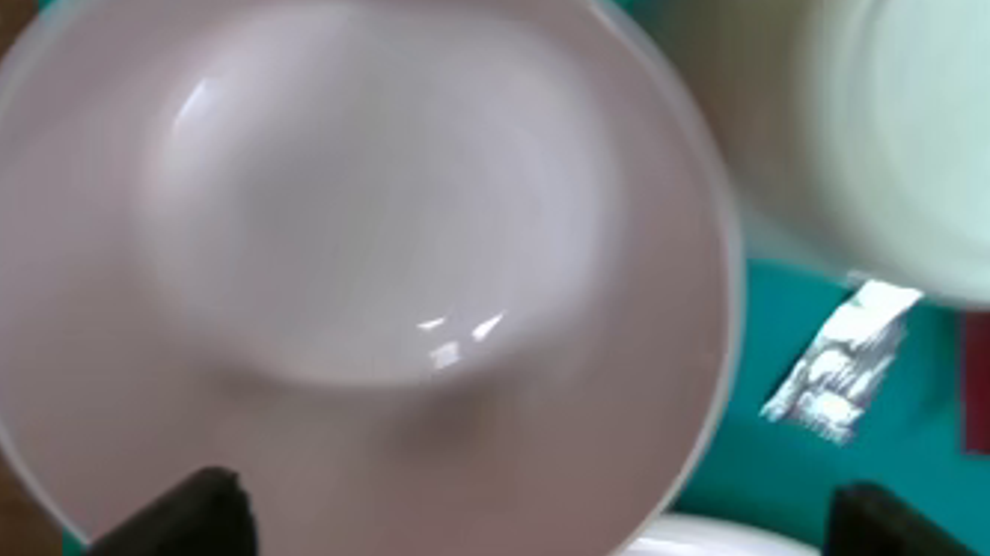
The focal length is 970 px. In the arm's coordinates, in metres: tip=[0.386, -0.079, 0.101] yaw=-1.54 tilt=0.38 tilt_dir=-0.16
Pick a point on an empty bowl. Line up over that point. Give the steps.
Empty bowl: pixel (346, 266)
Spot straight below the gripper: (501, 307)
Gap right in the image ≈ -0.031 m
Gap up in the image ≈ 0.008 m
Image right, in the arm's axes = (cos(yaw), sin(yaw)) = (cos(-1.54), sin(-1.54)) = (0.031, -1.000)
Image up, in the arm's axes = (-sin(yaw), cos(yaw)) = (1.000, 0.031)
Move = gap right × image right + gap up × image up = -0.031 × (0.031, -1.000) + 0.008 × (1.000, 0.031) = (0.007, 0.031) m
Target = tip + move = (0.386, -0.079) + (0.007, 0.031) = (0.393, -0.048) m
Distance to move = √(0.007² + 0.031²) = 0.032 m
Lined up before the move (within 0.02 m)? 0.032 ≥ 0.02, so no
